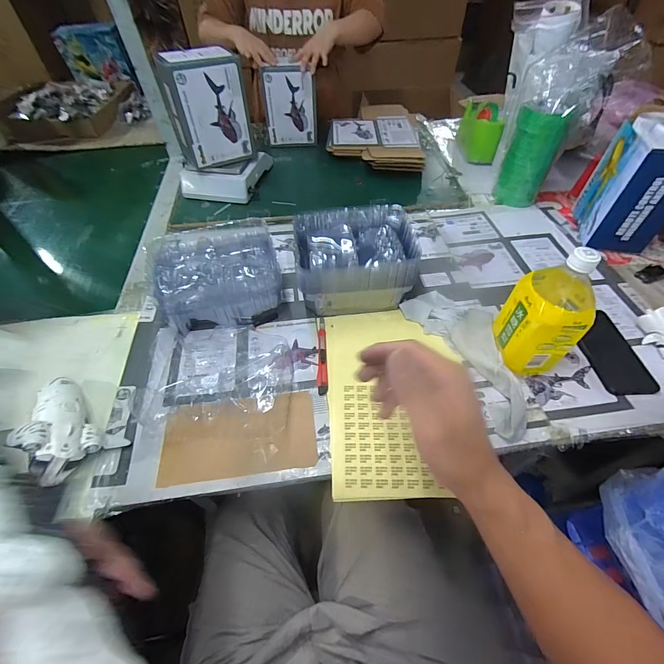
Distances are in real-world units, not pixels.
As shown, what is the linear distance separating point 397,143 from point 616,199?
1.893 feet

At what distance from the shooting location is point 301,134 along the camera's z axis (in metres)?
1.019

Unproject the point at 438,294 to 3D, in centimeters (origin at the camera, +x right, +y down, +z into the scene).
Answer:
(20.2, -7.2, 63.2)

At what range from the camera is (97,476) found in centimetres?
42.9

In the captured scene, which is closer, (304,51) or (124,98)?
(304,51)

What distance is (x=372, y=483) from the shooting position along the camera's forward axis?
16.81 inches

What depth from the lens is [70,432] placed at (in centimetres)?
40.9

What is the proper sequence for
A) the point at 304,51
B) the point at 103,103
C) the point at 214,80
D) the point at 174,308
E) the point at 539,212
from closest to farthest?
the point at 174,308 → the point at 214,80 → the point at 539,212 → the point at 304,51 → the point at 103,103

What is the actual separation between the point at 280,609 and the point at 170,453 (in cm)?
30.7

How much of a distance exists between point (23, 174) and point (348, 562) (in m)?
1.364

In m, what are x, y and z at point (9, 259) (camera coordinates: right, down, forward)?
(-0.932, -0.211, 0.959)

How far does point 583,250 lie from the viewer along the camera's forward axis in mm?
396

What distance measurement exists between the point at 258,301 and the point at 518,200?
689mm

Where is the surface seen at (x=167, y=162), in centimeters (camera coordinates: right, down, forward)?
(-49.9, -51.6, 101.0)

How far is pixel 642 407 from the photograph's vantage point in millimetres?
484

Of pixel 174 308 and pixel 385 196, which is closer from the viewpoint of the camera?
pixel 174 308

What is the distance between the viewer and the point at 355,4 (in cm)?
100.7

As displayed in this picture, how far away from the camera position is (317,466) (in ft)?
1.448

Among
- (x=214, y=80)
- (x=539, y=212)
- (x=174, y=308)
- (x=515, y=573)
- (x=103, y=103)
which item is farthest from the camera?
(x=103, y=103)

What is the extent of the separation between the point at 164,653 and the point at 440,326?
0.914 m

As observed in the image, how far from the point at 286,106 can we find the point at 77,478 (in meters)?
1.020

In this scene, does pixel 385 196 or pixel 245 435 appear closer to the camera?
pixel 245 435

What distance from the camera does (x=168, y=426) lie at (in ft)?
1.519
